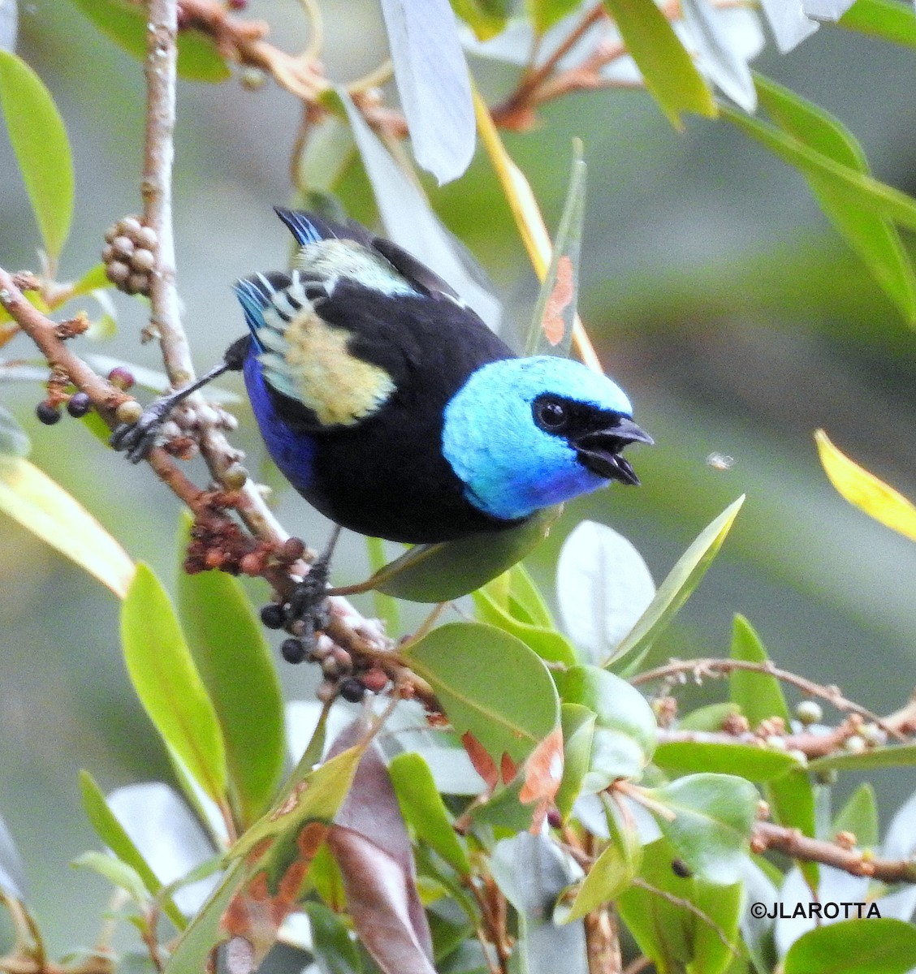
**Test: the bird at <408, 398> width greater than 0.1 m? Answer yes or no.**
no

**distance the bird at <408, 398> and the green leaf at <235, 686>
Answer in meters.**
approx 0.061 m

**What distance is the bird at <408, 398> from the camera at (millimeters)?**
Roughly 334 mm from the viewpoint.

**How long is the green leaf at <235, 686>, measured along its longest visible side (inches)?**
That's around 2.1 in.

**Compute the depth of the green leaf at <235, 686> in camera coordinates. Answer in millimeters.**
About 322 mm from the camera.

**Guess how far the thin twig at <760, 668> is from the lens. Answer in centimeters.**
Roughly 30.8 cm.

